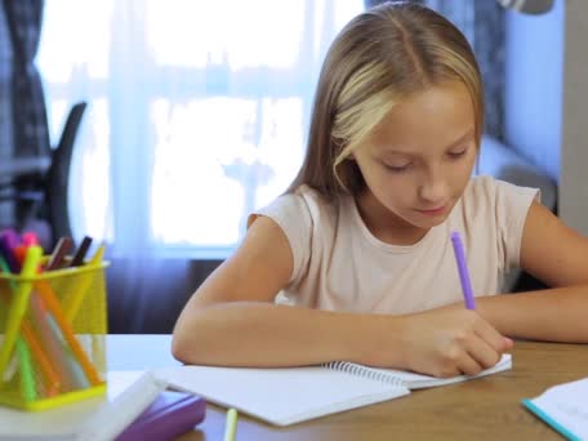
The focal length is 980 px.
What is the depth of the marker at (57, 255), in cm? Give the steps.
Opposite edges: (68, 236), (51, 270)
True size across the view ≈ 2.9 cm
Apparent size = √((68 - 51)² + (270 - 236)²) = 38 px
Distance from the camera = focal length × true size / apparent size = 980 × 2.9 / 38 = 74.8 cm
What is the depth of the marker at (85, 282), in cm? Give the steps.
Opposite edges: (104, 245), (67, 317)
True size across the view ≈ 6.3 cm
Apparent size = √((104 - 67)² + (317 - 245)²) = 81 px
Distance from the camera = focal length × true size / apparent size = 980 × 6.3 / 81 = 76.2 cm
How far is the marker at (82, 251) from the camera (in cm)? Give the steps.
Opposite edges: (88, 235), (75, 267)
True size across the view ≈ 2.7 cm
Apparent size = √((88 - 75)² + (267 - 235)²) = 35 px
Distance from the camera = focal length × true size / apparent size = 980 × 2.7 / 35 = 75.6 cm
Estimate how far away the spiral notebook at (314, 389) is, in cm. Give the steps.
Opposite edges: (168, 387), (471, 378)
True size across the view ≈ 27.6 cm
Apparent size = √((471 - 168)² + (387 - 378)²) = 303 px
Distance from the camera = focal length × true size / apparent size = 980 × 27.6 / 303 = 89.3 cm
